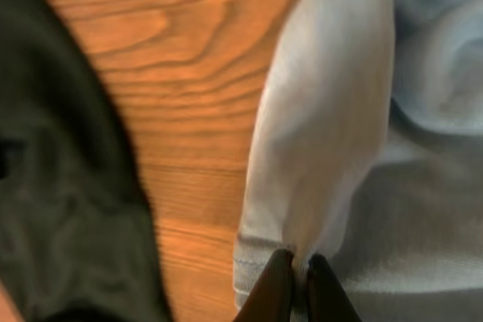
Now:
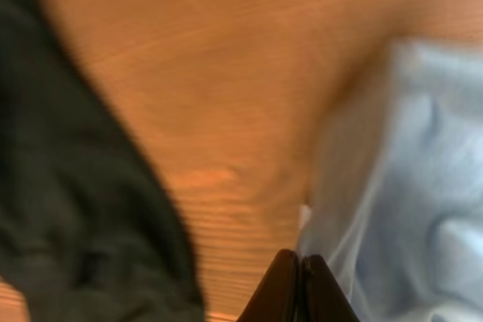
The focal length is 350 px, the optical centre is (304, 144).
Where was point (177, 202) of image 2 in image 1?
[103, 72]
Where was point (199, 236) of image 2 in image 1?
[134, 121]
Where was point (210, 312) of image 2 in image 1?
[159, 221]
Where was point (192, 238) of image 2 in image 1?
[127, 124]
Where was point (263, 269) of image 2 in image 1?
[217, 165]
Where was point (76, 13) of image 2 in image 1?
out of view
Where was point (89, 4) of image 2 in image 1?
out of view
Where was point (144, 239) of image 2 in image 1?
[58, 120]
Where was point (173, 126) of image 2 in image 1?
out of view
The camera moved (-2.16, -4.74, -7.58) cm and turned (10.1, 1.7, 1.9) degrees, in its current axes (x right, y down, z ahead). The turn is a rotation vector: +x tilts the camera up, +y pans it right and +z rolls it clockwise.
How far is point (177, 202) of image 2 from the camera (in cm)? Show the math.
Match in image 1: (103, 72)
Lens distortion: small
Corrected for the turn = (103, 72) rotated by (-10.1, -1.7, -1.9) degrees = (92, 141)
Parallax in x = 92 - 177 = -85 px
Pixels from centre = 92 - 304 = -212 px
Depth = (focal length · move right - pixels from centre · move ahead) / parallax = (350 · (-2.16) - (-212) · (-7.58)) / (-85) = (-756 - 1606.96) / (-85) = -2362.96 / (-85) = 27.8 cm
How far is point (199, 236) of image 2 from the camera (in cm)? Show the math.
Match in image 1: (134, 121)
Lens distortion: small
Corrected for the turn = (134, 121) rotated by (-10.1, -1.7, -1.9) degrees = (120, 189)
Parallax in x = 120 - 199 = -79 px
Pixels from centre = 120 - 304 = -184 px
Depth = (focal length · move right - pixels from centre · move ahead) / parallax = (350 · (-2.16) - (-184) · (-7.58)) / (-79) = (-756 - 1394.72) / (-79) = -2150.72 / (-79) = 27.2 cm
